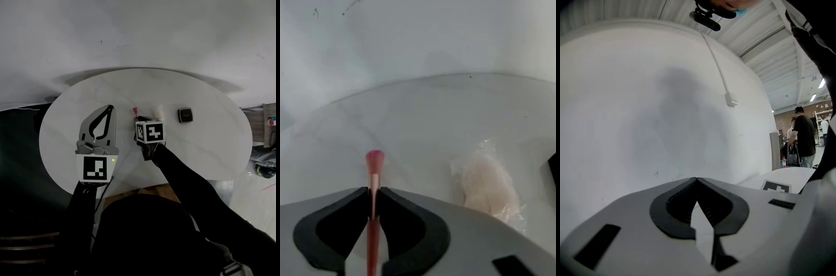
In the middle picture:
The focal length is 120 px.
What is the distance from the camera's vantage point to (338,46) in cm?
18.0

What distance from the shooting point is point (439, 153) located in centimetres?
16.8

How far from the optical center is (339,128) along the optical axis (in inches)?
8.40

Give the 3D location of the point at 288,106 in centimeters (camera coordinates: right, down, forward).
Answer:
(-53.7, -13.6, 30.4)

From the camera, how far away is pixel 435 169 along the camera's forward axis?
15.8 cm

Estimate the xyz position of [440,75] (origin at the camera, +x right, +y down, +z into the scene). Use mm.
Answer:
(57, -136, 258)

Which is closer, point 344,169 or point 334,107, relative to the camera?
point 344,169

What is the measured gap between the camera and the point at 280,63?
0.164m

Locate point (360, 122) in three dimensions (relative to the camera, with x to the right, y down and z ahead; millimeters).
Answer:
(-111, -31, 217)

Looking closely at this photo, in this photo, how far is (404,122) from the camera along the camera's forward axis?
8.08 inches

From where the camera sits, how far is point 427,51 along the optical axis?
21.3 cm

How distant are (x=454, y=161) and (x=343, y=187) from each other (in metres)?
0.156

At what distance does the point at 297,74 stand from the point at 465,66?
1.494 ft

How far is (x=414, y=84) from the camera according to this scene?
26.4 centimetres

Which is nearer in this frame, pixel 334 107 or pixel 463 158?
pixel 463 158

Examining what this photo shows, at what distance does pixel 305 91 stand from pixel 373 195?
1.356 ft

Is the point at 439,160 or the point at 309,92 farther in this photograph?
the point at 309,92

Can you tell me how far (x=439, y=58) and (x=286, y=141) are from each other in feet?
1.476

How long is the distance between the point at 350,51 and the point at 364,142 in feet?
0.671

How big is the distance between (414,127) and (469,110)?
0.099 meters

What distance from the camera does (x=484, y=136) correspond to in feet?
0.579
